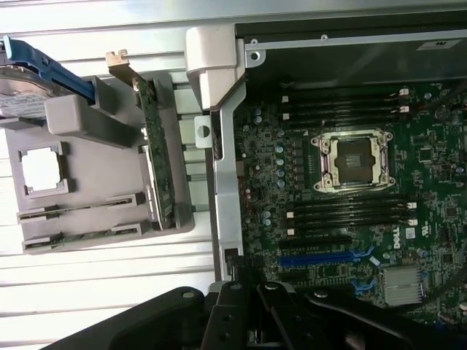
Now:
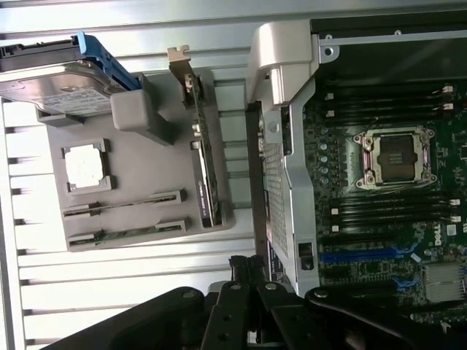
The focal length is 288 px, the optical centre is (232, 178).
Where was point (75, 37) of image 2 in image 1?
[3, 42]
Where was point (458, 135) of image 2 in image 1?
[417, 138]
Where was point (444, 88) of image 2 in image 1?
[400, 91]
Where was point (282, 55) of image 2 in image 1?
[207, 60]
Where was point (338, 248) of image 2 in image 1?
[295, 251]
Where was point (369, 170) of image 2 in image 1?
[326, 173]
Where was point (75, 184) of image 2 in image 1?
[32, 187]
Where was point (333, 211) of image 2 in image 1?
[289, 215]
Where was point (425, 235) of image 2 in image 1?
[384, 238]
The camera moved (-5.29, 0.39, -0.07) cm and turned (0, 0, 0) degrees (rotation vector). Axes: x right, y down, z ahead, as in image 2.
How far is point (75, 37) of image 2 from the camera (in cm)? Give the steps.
In image 1: (3, 42)
Lens distortion: small
Corrected for the turn = (3, 42) rotated by (0, 0, 0) degrees = (3, 42)
Shift in x = 3 - 75 = -72 px
Pixels from centre = 3 - 232 = -229 px
Depth = (focal length · move right - pixels from centre · move ahead) / shift = (288 · (-5.29) - (-229) · (-0.07)) / (-72) = (-1523.52 - 16.03) / (-72) = -1539.55 / (-72) = 21.4 cm
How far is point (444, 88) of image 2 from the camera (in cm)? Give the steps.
In image 1: (400, 91)
Lens distortion: small
Corrected for the turn = (400, 91) rotated by (0, 0, 0) degrees = (400, 91)
Shift in x = 400 - 444 = -44 px
Pixels from centre = 400 - 232 = 168 px
Depth = (focal length · move right - pixels from centre · move ahead) / shift = (288 · (-5.29) - 168 · (-0.07)) / (-44) = (-1523.52 - (-11.76)) / (-44) = -1511.76 / (-44) = 34.4 cm
